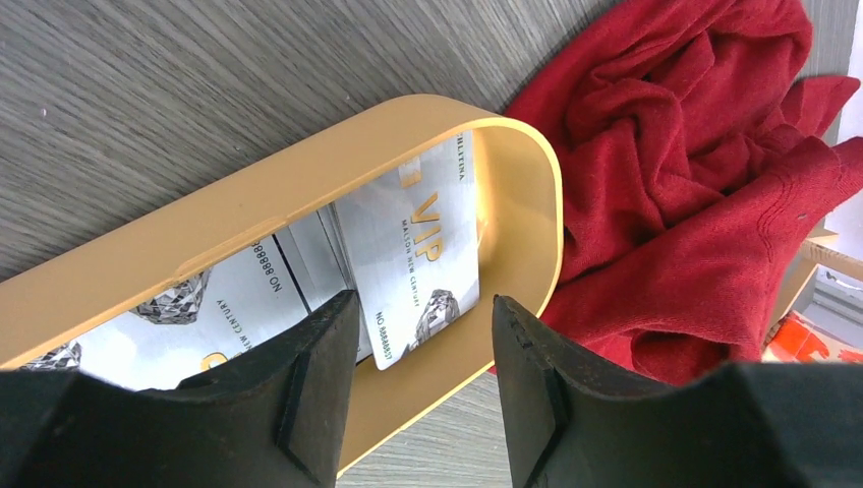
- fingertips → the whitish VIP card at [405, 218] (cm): 3
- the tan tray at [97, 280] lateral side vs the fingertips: left
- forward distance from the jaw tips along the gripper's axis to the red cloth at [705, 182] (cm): 5
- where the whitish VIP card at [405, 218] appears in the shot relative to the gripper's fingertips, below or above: above
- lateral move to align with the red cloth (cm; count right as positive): 11
